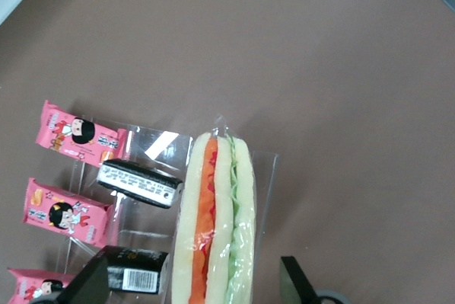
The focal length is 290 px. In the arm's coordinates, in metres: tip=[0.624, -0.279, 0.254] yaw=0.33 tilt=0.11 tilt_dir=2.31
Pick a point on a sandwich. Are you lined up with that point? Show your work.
Sandwich: at (215, 235)
Where the gripper would land: (203, 238)
Error right in the picture ≈ 0.008 m
Error up in the picture ≈ 0.002 m
Picture right, in the arm's axes = (cos(yaw), sin(yaw)) = (cos(0.33), sin(0.33)) = (0.946, 0.324)
Picture up, in the arm's axes = (-sin(yaw), cos(yaw)) = (-0.324, 0.946)
Move = error right × picture right + error up × picture up = 0.008 × (0.946, 0.324) + 0.002 × (-0.324, 0.946) = (0.007, 0.004) m
Target = tip + move = (0.624, -0.279) + (0.007, 0.004) = (0.631, -0.275) m
Length of the move = √(0.007² + 0.004²) = 0.008 m
Lined up (within 0.02 m)? 0.008 < 0.02, so yes
